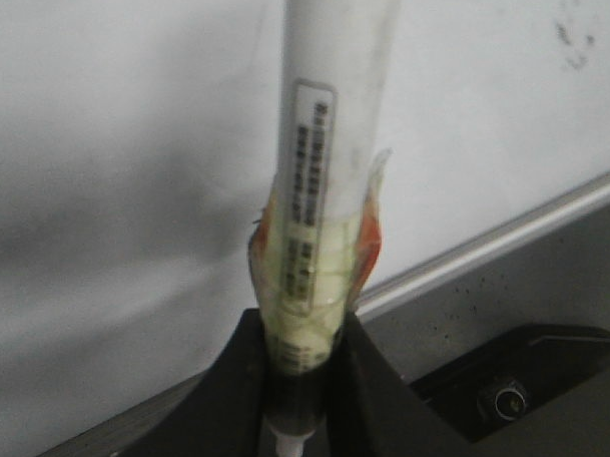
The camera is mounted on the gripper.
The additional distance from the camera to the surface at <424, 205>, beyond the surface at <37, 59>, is 84 mm.
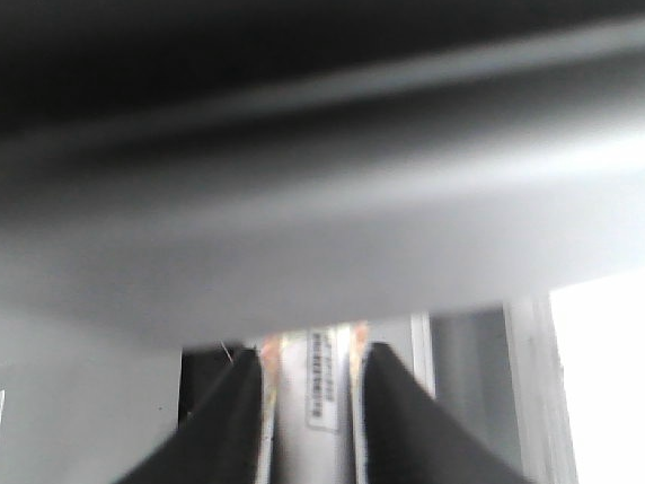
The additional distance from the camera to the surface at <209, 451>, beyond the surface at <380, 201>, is 27 mm.
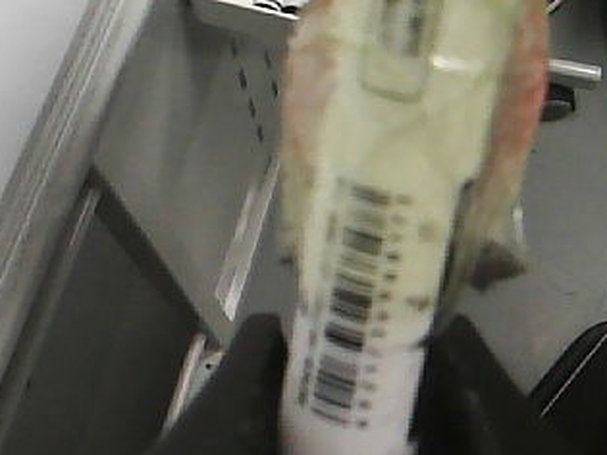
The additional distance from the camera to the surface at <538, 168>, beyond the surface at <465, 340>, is 1040 mm.
